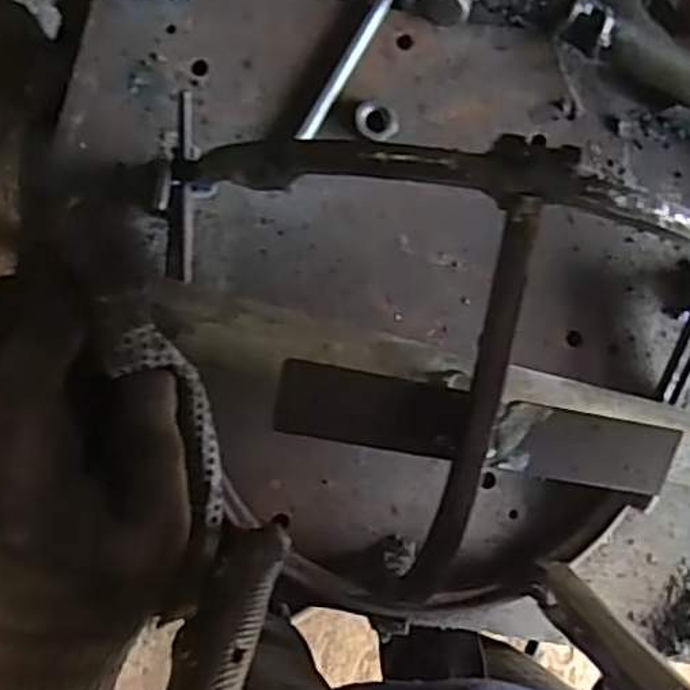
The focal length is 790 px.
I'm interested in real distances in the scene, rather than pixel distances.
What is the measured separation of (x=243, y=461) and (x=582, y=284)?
0.179 metres

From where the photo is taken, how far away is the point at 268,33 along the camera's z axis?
35.6 cm

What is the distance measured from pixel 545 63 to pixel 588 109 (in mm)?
31

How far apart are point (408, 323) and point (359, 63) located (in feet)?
0.403

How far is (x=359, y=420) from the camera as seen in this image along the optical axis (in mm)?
271

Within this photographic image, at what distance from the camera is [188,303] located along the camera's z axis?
1.021 ft

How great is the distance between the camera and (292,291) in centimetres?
35.8

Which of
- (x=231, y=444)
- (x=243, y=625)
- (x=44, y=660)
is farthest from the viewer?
(x=231, y=444)

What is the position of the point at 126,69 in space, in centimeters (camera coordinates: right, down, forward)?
(-9.7, -12.2, 34.9)

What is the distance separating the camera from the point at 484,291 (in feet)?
1.187

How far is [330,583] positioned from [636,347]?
0.595 feet

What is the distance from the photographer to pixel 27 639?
282mm

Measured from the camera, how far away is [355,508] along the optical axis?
363mm

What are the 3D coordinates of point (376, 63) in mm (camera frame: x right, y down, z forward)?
(15, -131, 361)

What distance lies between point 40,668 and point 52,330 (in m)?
0.119

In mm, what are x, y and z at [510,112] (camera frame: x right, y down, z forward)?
(79, -111, 370)

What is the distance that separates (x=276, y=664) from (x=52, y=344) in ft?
1.478

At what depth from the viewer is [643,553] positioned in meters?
0.378

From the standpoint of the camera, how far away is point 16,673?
0.285 m

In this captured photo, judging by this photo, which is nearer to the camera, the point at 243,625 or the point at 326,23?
the point at 243,625

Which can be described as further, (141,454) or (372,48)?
(372,48)

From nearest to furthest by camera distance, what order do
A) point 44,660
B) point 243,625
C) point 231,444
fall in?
point 243,625, point 44,660, point 231,444

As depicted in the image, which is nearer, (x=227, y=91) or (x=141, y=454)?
(x=141, y=454)
